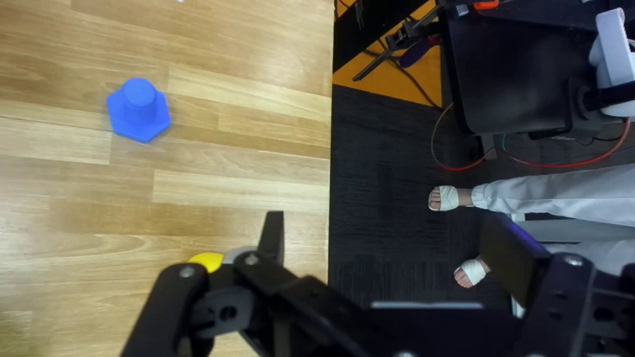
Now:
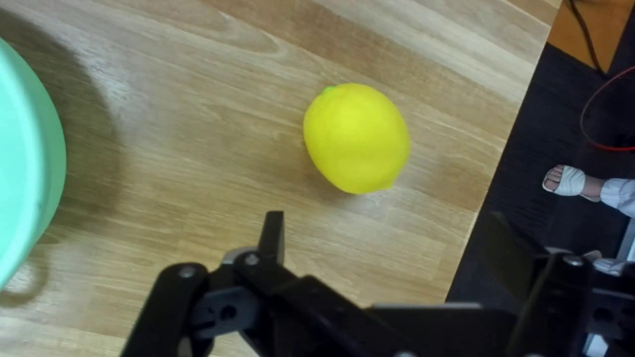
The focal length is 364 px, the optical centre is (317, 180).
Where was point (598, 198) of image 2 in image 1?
[472, 205]
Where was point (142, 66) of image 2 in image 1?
[36, 296]
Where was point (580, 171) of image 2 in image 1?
[452, 187]
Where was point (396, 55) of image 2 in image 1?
[228, 216]
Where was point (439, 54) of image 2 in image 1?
[259, 204]
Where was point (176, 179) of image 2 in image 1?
out of view
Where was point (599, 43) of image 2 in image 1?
[427, 87]
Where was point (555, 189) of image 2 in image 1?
[440, 208]
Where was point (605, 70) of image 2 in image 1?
[439, 105]
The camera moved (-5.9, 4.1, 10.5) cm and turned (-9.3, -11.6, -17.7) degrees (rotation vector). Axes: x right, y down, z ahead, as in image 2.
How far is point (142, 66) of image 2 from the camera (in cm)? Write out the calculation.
Same point in image 1: (36, 296)
Lens distortion: small
Corrected for the turn = (36, 296) rotated by (9.3, 11.6, 17.7) degrees = (132, 157)
Disparity in y = 157 - 66 = 91 px
Pixels from centre = 157 - 180 = -23 px
Depth = (focal length * move down - pixels from centre * move ahead) / disparity = (364 * 4.1 - (-23) * 10.5) / 91 = (1492.4 - (-241.5)) / 91 = 1733.9 / 91 = 19.1 cm
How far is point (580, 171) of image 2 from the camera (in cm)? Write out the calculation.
Same point in image 1: (452, 187)
Lens distortion: small
Corrected for the turn = (452, 187) rotated by (9.3, 11.6, 17.7) degrees = (543, 183)
Disparity in x = 543 - 580 = -37 px
Pixels from centre = 543 - 317 = 226 px
Depth = (focal length * move right - pixels from centre * move ahead) / disparity = (364 * (-5.9) - 226 * 10.5) / (-37) = (-2147.6 - 2373) / (-37) = -4520.6 / (-37) = 122.2 cm
